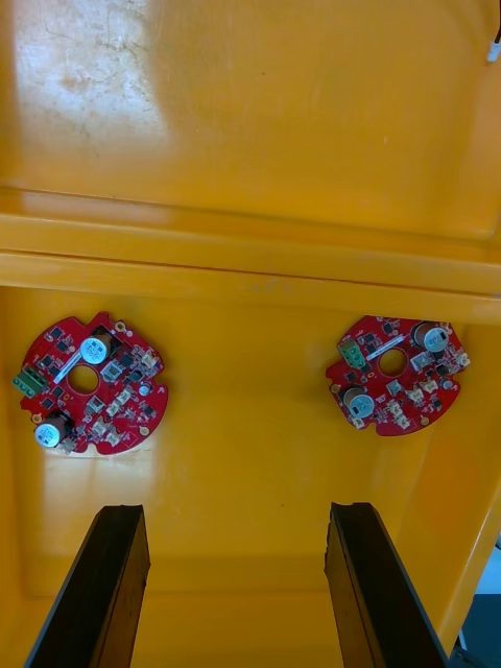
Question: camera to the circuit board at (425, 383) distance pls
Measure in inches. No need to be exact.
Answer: about 11 inches

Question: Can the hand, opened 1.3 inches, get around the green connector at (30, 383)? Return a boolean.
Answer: true

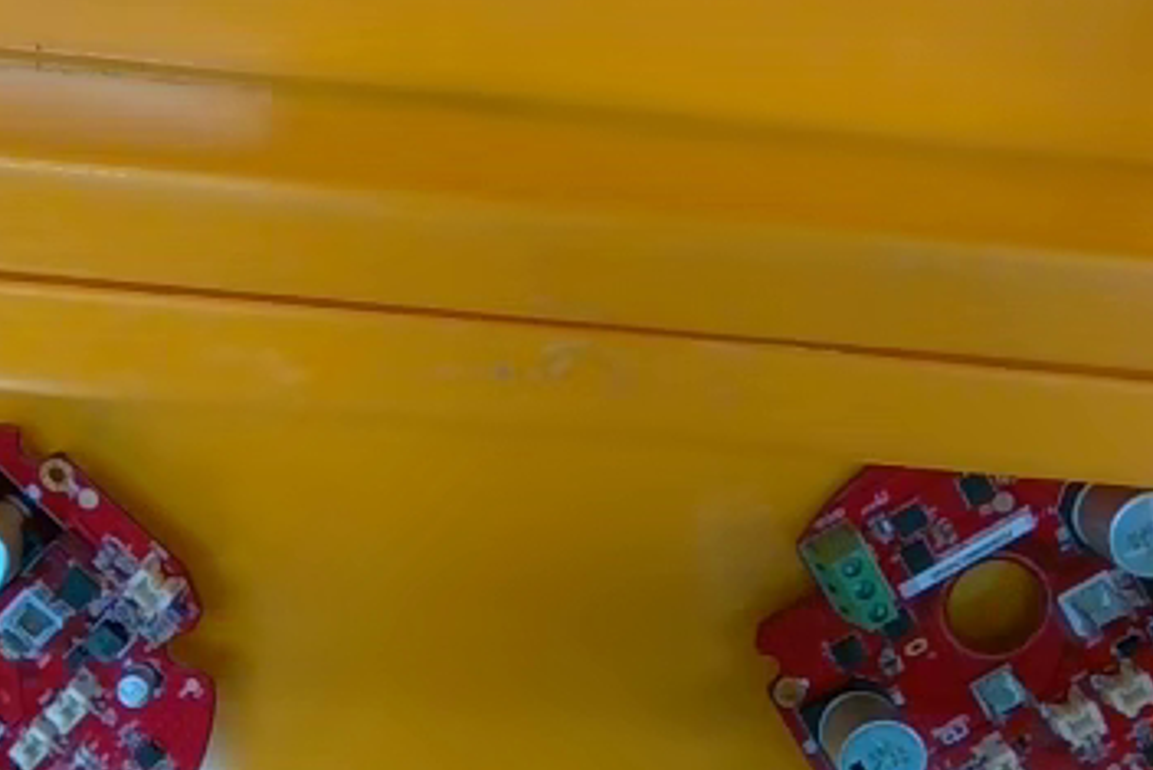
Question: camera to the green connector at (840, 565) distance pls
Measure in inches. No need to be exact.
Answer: about 9 inches

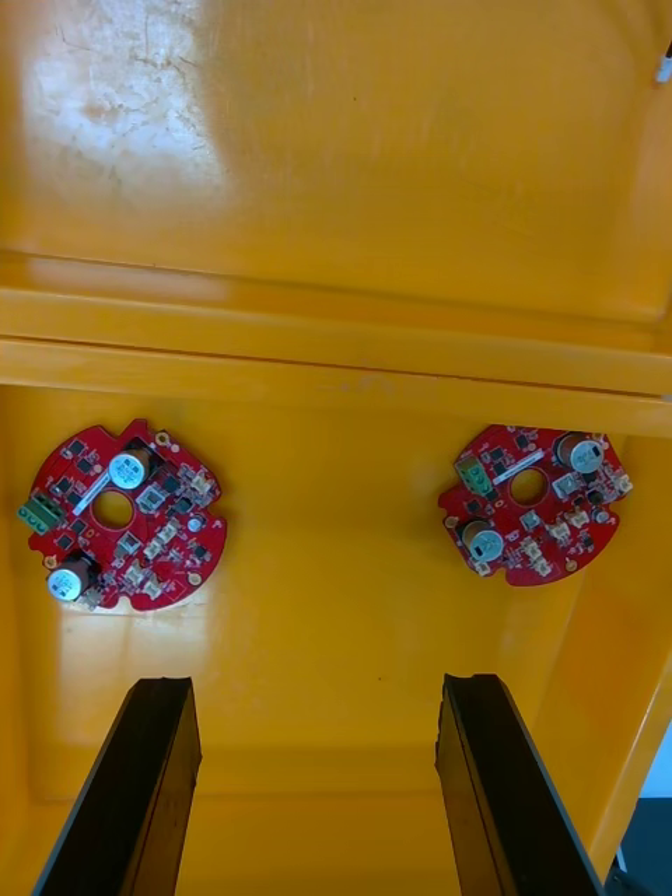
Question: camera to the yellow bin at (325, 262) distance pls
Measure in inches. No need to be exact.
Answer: about 9 inches

